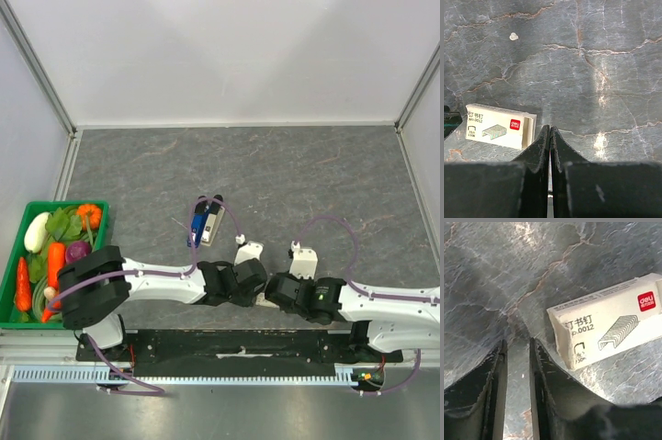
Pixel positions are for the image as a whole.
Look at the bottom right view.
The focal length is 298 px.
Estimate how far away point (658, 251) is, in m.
0.16
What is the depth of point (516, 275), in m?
0.14
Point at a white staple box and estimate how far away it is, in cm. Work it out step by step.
Location: (611, 320)
Endpoints: (604, 288), (625, 350)
Size in pixels = sqrt((625 - 604)^2 + (350 - 288)^2) = 65 px
Actual size: about 3.3 cm
Distance from the camera = focal length * actual size / size in pixels = 298 * 3.3 / 65 = 15.1 cm
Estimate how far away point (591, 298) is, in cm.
14.5
